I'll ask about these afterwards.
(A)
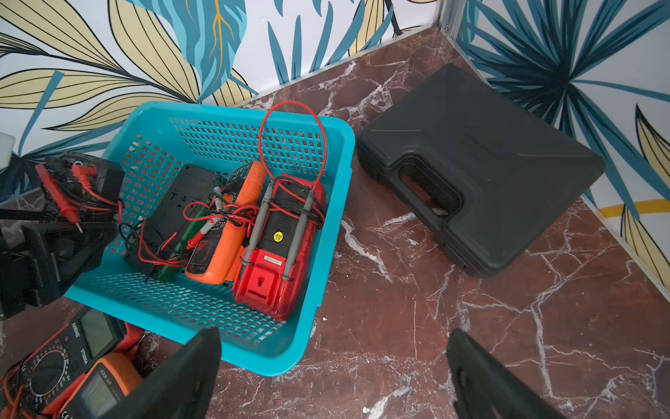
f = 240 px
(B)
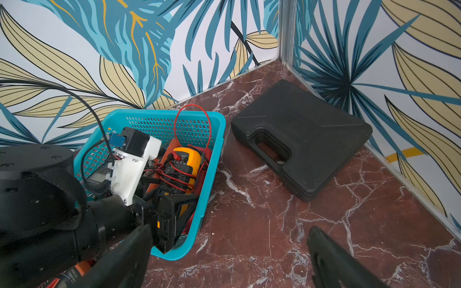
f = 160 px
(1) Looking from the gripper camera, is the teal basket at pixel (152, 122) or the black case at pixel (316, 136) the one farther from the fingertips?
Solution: The teal basket.
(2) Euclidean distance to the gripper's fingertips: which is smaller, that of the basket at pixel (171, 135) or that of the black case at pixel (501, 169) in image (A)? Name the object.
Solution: The black case.
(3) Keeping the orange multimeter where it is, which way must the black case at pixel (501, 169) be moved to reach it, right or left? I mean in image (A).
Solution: Left.
